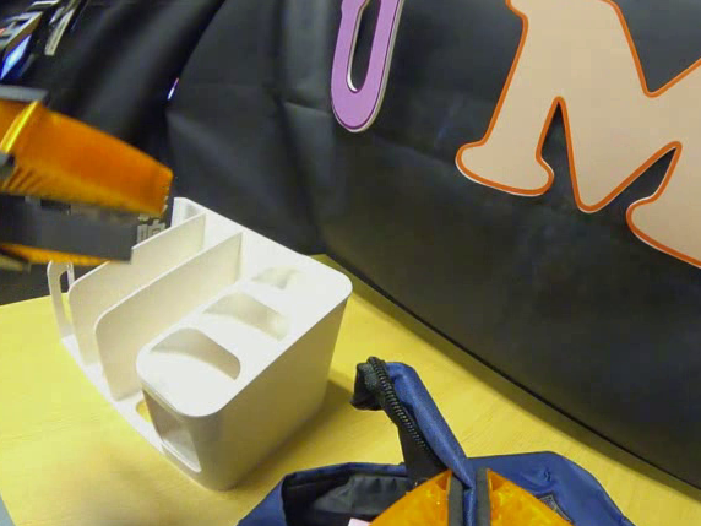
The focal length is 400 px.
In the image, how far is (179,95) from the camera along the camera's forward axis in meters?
0.812

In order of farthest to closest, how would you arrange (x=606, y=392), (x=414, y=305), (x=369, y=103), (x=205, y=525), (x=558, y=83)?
(x=414, y=305)
(x=369, y=103)
(x=606, y=392)
(x=558, y=83)
(x=205, y=525)

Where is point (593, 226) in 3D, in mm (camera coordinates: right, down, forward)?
(274, -55, 388)

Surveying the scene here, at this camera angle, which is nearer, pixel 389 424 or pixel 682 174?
pixel 682 174

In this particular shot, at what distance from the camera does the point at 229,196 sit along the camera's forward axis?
0.910 m

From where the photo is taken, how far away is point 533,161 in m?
0.417

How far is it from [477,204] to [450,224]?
64 millimetres

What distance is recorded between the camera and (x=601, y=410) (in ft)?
1.487

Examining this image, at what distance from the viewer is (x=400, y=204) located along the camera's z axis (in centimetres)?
61.6

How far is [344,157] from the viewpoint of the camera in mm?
675

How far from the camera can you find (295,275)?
1.523ft

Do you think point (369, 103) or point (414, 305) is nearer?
point (369, 103)

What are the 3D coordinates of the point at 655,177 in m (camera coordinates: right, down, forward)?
(0.304, -0.115, 0.311)

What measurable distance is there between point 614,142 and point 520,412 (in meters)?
0.464

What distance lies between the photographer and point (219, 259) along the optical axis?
19.93 inches

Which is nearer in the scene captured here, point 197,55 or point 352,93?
point 352,93

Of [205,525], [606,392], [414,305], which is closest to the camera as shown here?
[205,525]

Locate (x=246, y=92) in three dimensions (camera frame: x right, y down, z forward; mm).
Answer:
(-249, -406, 755)

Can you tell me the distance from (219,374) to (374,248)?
0.436 meters

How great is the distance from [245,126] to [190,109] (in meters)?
0.182

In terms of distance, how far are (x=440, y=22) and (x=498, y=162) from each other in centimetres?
23.9

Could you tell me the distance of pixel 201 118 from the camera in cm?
82.2

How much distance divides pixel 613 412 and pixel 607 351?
0.124 metres
